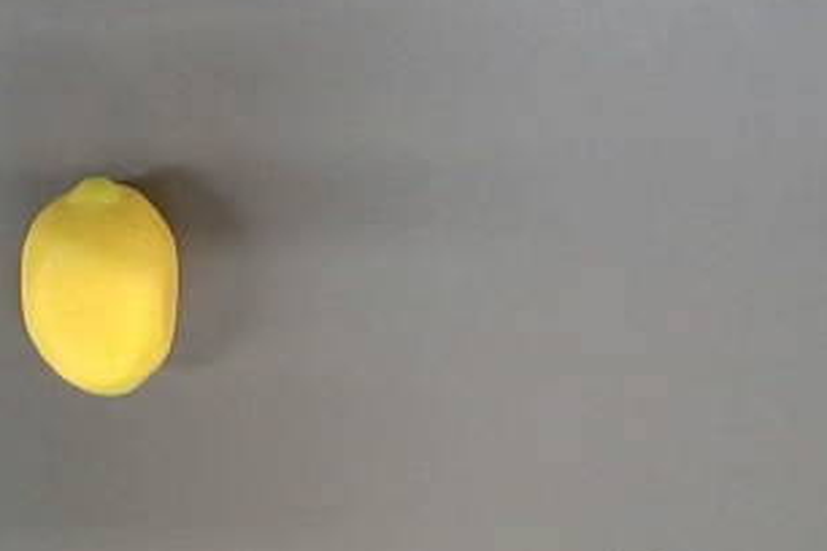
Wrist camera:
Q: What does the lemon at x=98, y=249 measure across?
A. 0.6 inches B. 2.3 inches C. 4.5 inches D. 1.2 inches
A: B.
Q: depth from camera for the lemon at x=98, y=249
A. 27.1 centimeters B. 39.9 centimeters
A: B.
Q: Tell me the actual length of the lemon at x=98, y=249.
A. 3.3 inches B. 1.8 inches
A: A.
